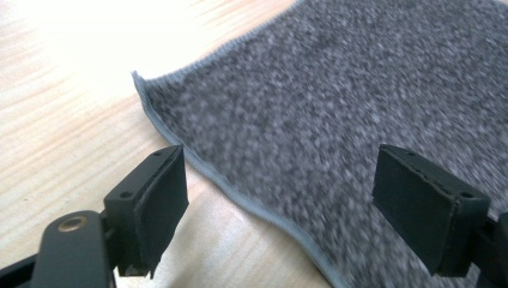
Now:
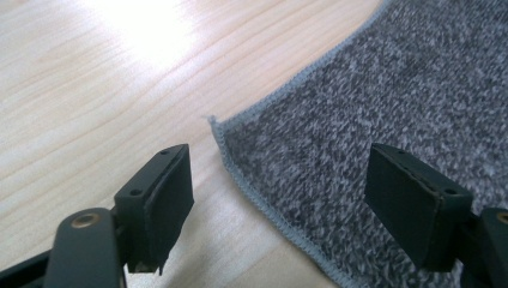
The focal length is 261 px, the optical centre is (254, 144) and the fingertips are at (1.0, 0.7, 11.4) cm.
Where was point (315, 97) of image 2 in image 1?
[236, 64]
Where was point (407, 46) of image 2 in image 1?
[322, 25]
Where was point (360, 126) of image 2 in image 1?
[273, 86]
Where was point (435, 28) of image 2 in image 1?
[347, 11]
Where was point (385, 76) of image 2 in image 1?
[298, 47]
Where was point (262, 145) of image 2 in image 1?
[185, 101]
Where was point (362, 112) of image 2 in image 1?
[276, 75]
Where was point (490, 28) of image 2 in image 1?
[394, 13]
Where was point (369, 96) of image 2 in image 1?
[283, 63]
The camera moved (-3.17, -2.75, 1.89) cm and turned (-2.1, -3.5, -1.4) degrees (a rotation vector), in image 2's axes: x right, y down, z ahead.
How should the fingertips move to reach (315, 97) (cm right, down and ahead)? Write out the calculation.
Match in image 1: (236, 64)
Lens distortion: small
Without the rotation = (236, 64) rotated by (2.1, 3.5, 1.4) degrees = (254, 53)
Disparity in x = 254 - 315 = -61 px
Pixels from centre = 254 - 254 = 0 px
Depth = (focal length * move right - pixels from centre * move ahead) / disparity = (261 * (-3.17) - 0 * 1.89) / (-61) = (-827.37 - 0) / (-61) = -827.37 / (-61) = 13.6 cm
Right of the camera = (x - centre x) * depth / focal length = (315 - 254) * 13.6 / 261 = 3.2 cm
Down from the camera = (y - centre y) * depth / focal length = (97 - 144) * 13.6 / 261 = -2.4 cm
Offset = (right, down, depth) - fingertips = (3.2, -2.4, 13.6) - (1.0, 0.7, 11.4) = (2.2, -3.1, 2.2) cm
Between the fingers? no
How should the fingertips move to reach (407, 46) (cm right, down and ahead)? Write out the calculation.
Match in image 1: (322, 25)
Lens distortion: small
Without the rotation = (322, 25) rotated by (2.1, 3.5, 1.4) degrees = (344, 13)
Disparity in x = 344 - 407 = -63 px
Pixels from centre = 344 - 254 = 90 px
Depth = (focal length * move right - pixels from centre * move ahead) / disparity = (261 * (-3.17) - 90 * 1.89) / (-63) = (-827.37 - 170.1) / (-63) = -997.47 / (-63) = 15.8 cm
Right of the camera: about 9.4 cm
Down from the camera: about -6.0 cm
Offset = (right, down, depth) - fingertips = (9.4, -6.0, 15.8) - (1.0, 0.7, 11.4) = (8.4, -6.7, 4.4) cm
Between the fingers? no
